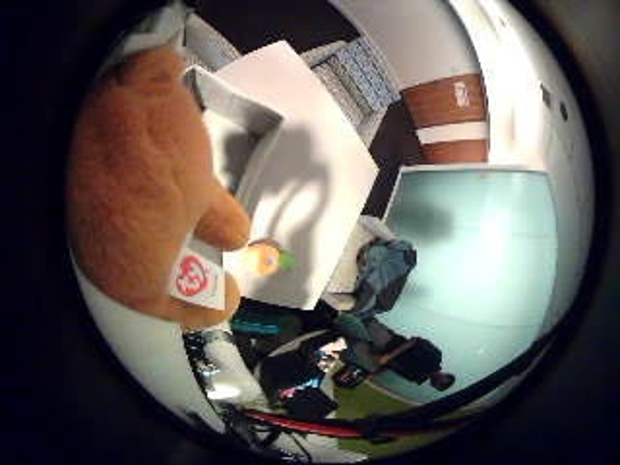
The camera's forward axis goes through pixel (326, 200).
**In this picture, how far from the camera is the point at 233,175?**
About 13.3 inches.

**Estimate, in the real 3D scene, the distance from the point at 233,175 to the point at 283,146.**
About 7.2 inches.

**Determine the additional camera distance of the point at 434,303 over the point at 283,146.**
About 31.3 inches.

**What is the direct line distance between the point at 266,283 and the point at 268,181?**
About 13.2 inches.

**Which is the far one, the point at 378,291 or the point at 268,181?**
The point at 378,291.

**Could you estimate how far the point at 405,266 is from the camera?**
About 49.1 inches.

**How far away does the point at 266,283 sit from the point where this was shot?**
About 16.4 inches.

